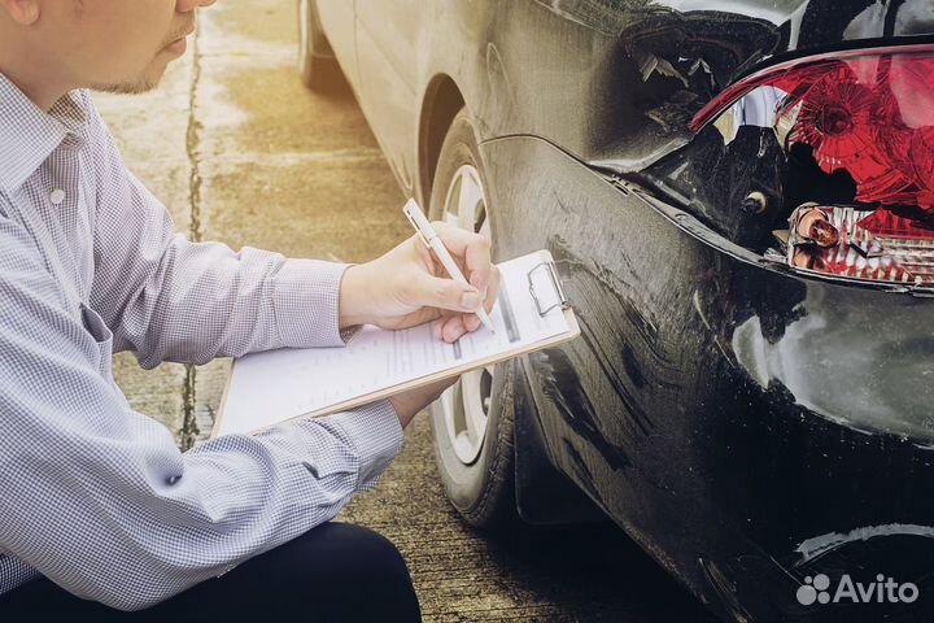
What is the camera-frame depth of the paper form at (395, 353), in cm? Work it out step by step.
Opposite edges: (219, 407), (563, 293)
Real size across the view ~ 32.2 cm
Size in the image = sqrt((563 - 219)**2 + (407 - 293)**2) = 362 px
Focal length ~ 1910 px
Distance from the camera = focal length * real size / size in the image = 1910 * 32.2 / 362 = 169.9 cm
